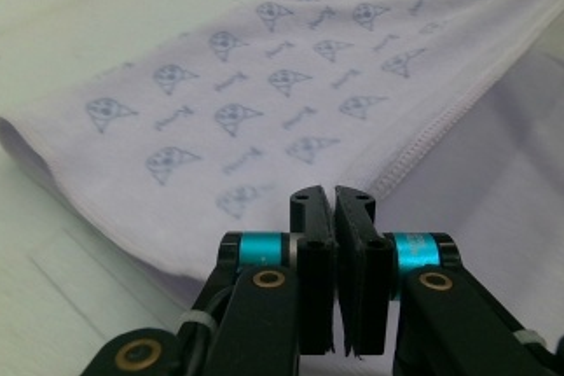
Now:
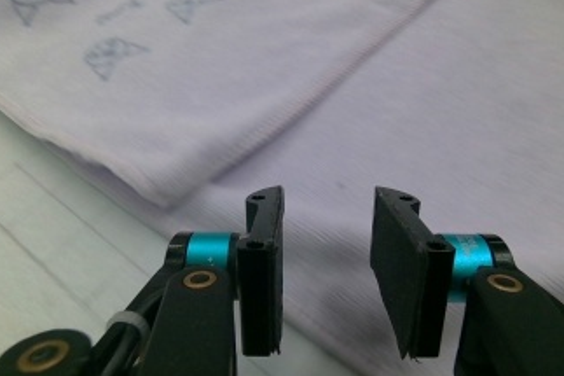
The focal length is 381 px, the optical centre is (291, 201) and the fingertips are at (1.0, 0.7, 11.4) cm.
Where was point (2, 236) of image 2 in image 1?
[53, 292]
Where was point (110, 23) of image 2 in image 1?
[168, 131]
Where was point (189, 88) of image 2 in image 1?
[230, 192]
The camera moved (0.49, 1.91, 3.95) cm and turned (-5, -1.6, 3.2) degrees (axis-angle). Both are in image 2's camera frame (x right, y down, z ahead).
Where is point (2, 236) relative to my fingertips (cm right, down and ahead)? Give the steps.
In image 1: (53, 292)
Lens distortion: small
Corrected for the turn = (53, 292) rotated by (5, 1.6, -3.2) degrees = (76, 269)
Parallax in x = 76 - 2 = 74 px
Pixels from centre = 76 - 291 = -215 px
Depth = (focal length × move right - pixels from centre × move ahead) / parallax = (381 × 0.49 - (-215) × 3.95) / 74 = (186.69 - (-849.25)) / 74 = 1035.94 / 74 = 14.0 cm
Right of the camera ≈ -10.8 cm
Down from the camera ≈ 1.3 cm
From the fingertips = (right, down, depth) - fingertips = (-10.8, 1.3, 14.0) - (1.0, 0.7, 11.4) = (-11.8, 0.6, 2.6) cm
Would closing now pinch that exact spot? no
